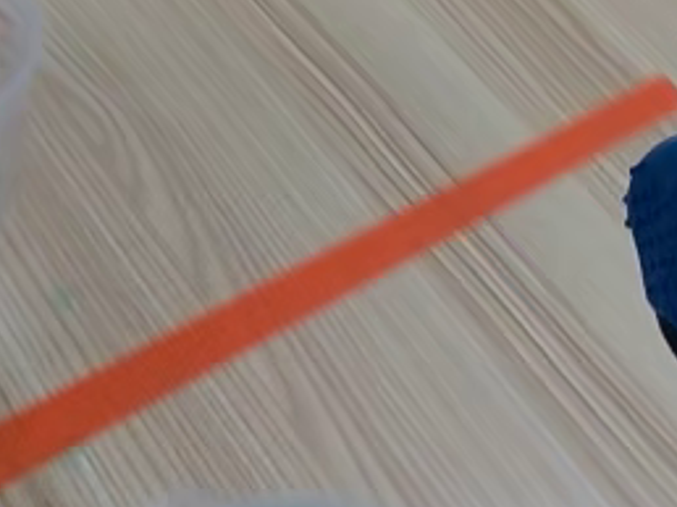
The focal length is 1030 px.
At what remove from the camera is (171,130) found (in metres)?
0.41

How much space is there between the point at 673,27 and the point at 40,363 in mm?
357

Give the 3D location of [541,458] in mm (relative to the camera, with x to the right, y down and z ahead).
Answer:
(71, 71, 374)

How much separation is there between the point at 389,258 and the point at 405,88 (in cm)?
9.2

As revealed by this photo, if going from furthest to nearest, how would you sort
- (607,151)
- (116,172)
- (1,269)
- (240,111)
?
(607,151), (240,111), (116,172), (1,269)

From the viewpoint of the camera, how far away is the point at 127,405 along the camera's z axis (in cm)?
34.4

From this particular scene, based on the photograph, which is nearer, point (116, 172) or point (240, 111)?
point (116, 172)

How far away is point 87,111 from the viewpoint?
406 mm

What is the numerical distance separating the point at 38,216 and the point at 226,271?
2.84 inches

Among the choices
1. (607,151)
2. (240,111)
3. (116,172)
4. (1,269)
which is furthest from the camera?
(607,151)

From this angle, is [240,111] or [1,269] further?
[240,111]

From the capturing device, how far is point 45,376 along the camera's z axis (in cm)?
34.3

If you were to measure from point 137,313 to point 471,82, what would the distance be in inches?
7.59

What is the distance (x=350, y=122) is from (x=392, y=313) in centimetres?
9.2

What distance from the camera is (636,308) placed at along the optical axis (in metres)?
0.42

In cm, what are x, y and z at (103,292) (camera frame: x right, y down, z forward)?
(-8.3, 1.3, 36.5)

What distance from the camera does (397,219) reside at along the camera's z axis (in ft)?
1.35

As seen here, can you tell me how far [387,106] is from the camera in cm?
44.6

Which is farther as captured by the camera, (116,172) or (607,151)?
(607,151)

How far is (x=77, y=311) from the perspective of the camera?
1.178 ft

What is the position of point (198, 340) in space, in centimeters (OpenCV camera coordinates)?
(-4.9, 3.0, 36.3)

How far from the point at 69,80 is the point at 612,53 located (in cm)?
26.1

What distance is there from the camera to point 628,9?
521 millimetres
